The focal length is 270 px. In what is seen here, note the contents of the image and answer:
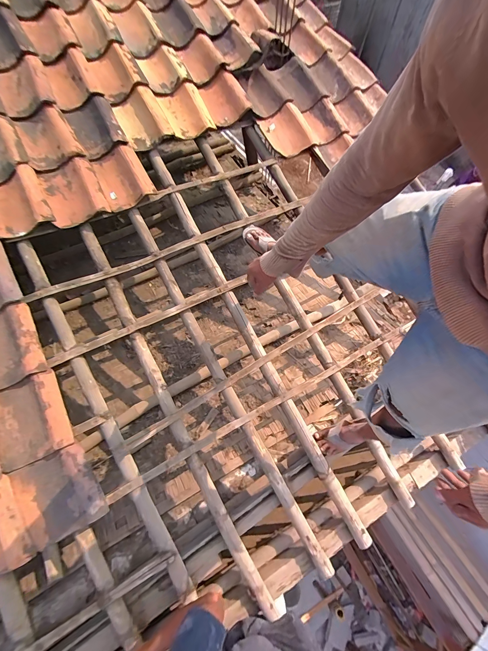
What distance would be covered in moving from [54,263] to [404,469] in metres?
2.095

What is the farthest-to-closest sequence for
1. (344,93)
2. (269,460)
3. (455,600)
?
(455,600) > (344,93) > (269,460)

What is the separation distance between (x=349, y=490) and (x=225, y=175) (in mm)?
1474

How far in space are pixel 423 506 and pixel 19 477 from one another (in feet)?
7.486

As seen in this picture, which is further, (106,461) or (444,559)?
(444,559)

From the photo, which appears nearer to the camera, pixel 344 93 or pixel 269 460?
pixel 269 460

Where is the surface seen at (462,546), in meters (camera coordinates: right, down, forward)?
(1.386, 1.404, 1.719)

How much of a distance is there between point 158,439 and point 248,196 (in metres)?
1.719

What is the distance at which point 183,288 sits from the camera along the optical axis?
5.512ft

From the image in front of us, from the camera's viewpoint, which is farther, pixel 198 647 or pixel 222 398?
pixel 222 398

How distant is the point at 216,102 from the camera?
127.4 centimetres

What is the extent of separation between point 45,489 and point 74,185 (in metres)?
1.087

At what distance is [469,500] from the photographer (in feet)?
1.483

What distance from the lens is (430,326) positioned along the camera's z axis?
0.572 metres

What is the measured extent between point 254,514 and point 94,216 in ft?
4.293

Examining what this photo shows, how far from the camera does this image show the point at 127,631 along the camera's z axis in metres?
0.822

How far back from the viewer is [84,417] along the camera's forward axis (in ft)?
4.143

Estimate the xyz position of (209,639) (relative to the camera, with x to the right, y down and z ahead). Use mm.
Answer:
(-87, 801, 692)

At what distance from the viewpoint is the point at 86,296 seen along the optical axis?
1542 mm

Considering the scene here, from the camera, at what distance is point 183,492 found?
3.632 feet

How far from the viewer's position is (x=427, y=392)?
55.7 cm

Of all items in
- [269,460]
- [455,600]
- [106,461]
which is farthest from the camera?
[455,600]

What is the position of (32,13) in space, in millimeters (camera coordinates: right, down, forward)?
(-847, -1247, 1082)
